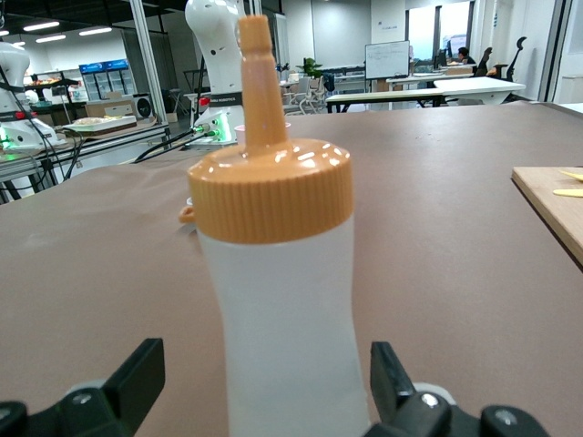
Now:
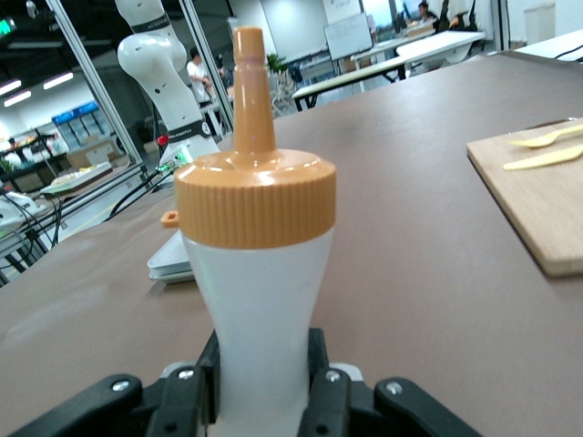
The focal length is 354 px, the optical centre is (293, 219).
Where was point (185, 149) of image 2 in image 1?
[224, 116]
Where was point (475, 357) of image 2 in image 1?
[526, 335]
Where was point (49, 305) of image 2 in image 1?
[73, 222]
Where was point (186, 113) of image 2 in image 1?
[234, 81]
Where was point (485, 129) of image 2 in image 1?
[528, 161]
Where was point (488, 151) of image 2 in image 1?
[536, 177]
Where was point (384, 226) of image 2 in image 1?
[427, 218]
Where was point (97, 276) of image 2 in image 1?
[123, 207]
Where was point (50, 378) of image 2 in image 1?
[77, 280]
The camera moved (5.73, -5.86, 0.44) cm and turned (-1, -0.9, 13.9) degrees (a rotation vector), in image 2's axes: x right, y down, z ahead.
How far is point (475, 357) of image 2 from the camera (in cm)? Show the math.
Same point in image 1: (526, 335)
Lens distortion: small
Without the rotation = (526, 335) rotated by (1, 0.9, -13.9) degrees = (554, 269)
Shift in y = 269 - 357 = -88 px
Pixels from centre = 269 - 219 = 50 px
Depth = (focal length · move down - pixels from centre · move ahead) / shift = (354 · (-5.86) - 50 · 0.44) / (-88) = (-2074.44 - 22) / (-88) = -2096.44 / (-88) = 23.8 cm
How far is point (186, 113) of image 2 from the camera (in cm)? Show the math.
Same point in image 1: (234, 81)
Lens distortion: small
Without the rotation = (234, 81) rotated by (1, 0.9, -13.9) degrees = (207, 92)
Shift in x = 207 - 186 = 21 px
Pixels from centre = 207 - 293 = -86 px
Depth = (focal length · move right - pixels from centre · move ahead) / shift = (354 · 5.73 - (-86) · 0.44) / 21 = (2028.42 - (-37.84)) / 21 = 2066.26 / 21 = 98.4 cm
